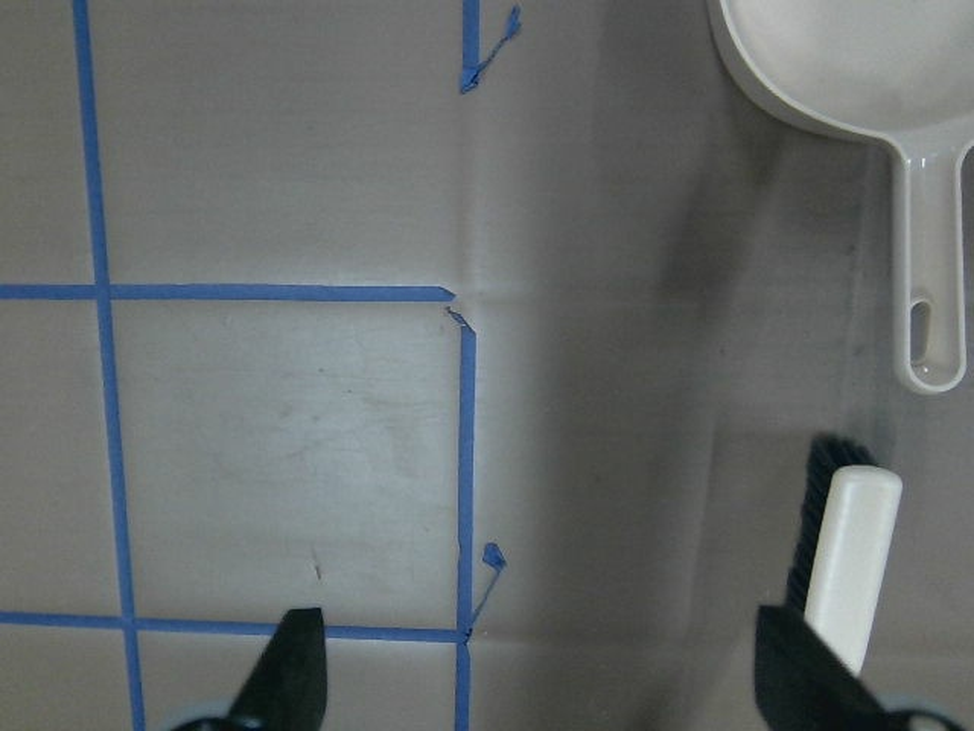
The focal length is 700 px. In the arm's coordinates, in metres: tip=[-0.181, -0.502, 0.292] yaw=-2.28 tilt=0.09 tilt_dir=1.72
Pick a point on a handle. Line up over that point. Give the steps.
Handle: pixel (929, 255)
Spot straight below the gripper: (539, 375)
Offset right in the picture ~ 0.195 m
Offset up in the picture ~ 0.077 m
Picture right, in the arm's axes = (cos(yaw), sin(yaw)) = (cos(-2.28), sin(-2.28)) = (-0.651, -0.759)
Picture up, in the arm's axes = (-sin(yaw), cos(yaw)) = (0.759, -0.651)
Move = offset right * picture right + offset up * picture up = 0.195 * (-0.651, -0.759) + 0.077 * (0.759, -0.651) = (-0.069, -0.198) m
Target = tip + move = (-0.181, -0.502) + (-0.069, -0.198) = (-0.250, -0.700) m
Length of the move = sqrt((-0.069)**2 + (-0.198)**2) = 0.210 m
Lined up already (within 0.02 m)? 0.210 >= 0.02, so no
